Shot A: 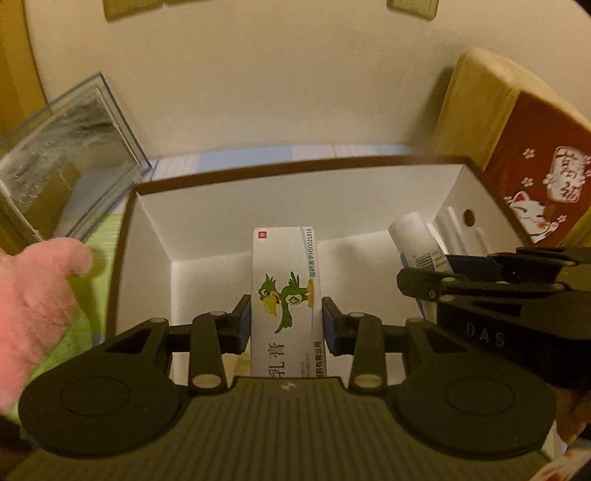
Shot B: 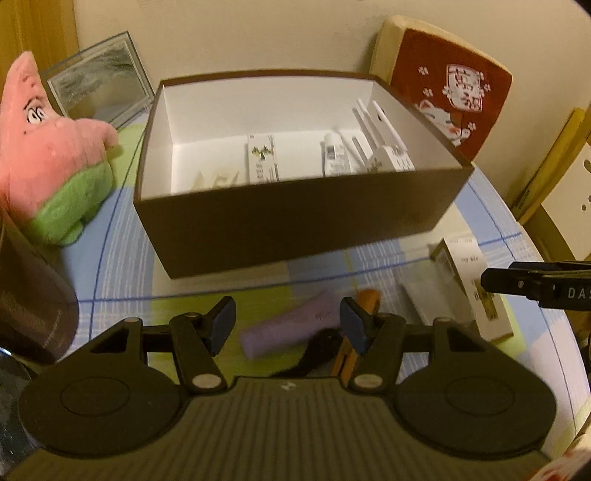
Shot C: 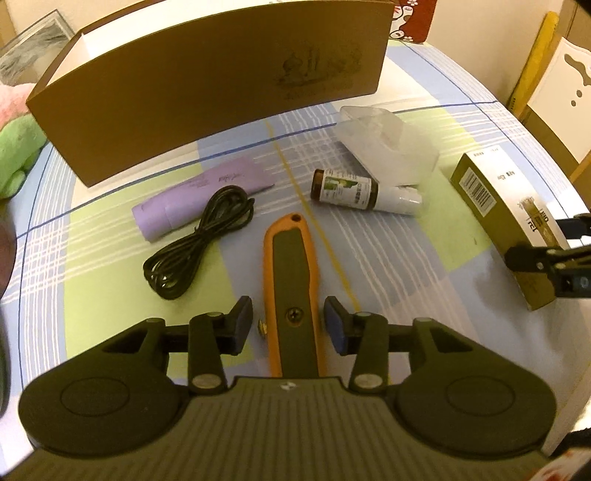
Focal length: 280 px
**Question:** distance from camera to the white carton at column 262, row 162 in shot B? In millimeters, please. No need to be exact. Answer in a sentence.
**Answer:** That's 344 millimetres.

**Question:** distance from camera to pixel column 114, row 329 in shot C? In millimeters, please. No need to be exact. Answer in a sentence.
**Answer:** It's about 159 millimetres away.

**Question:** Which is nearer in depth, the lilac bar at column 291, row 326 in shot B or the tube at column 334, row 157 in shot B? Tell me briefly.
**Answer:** Closer: the lilac bar

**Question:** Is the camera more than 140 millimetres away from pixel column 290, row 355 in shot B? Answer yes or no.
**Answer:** Yes

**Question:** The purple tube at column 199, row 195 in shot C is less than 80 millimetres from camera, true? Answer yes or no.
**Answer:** No

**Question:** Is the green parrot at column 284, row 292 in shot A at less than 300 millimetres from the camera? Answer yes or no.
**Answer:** Yes

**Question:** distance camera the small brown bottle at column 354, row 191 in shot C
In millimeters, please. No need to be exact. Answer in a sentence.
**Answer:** That's 185 millimetres.

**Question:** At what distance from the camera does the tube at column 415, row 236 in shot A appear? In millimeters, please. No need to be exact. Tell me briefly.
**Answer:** About 173 millimetres from the camera.

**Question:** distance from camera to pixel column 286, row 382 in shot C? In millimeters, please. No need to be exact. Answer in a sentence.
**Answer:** Its depth is about 60 millimetres.

